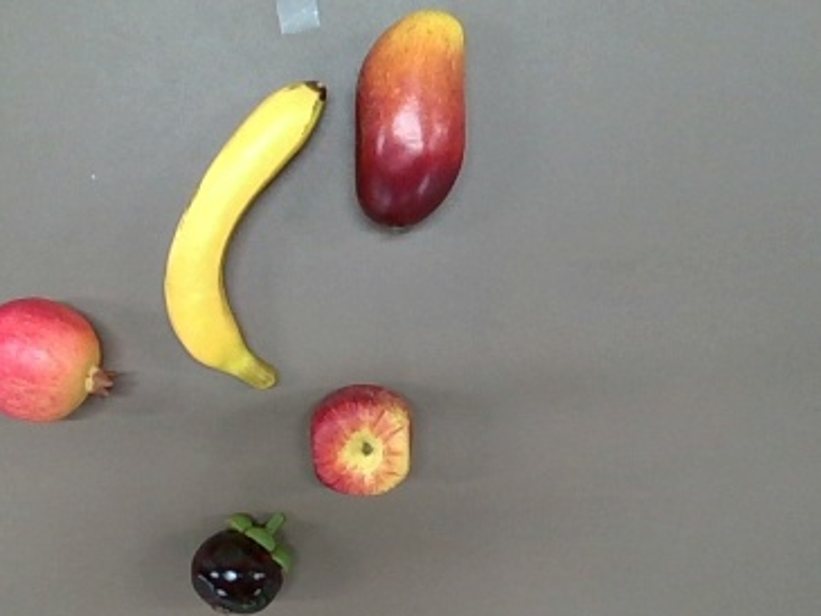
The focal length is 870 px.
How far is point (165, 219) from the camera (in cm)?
55.6
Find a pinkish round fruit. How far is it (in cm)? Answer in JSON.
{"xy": [34, 349], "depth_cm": 51.5}
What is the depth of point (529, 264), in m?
0.56
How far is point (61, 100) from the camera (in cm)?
53.7
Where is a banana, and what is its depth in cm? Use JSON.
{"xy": [284, 120], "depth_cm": 50.5}
